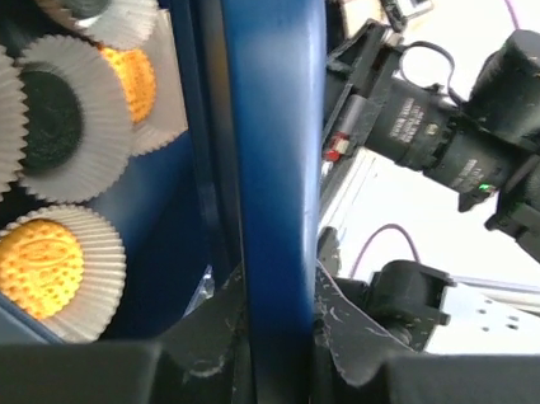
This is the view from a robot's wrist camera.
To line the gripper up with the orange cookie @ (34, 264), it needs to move 120 millimetres to the left.
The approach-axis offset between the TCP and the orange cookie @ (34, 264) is 43 millimetres.
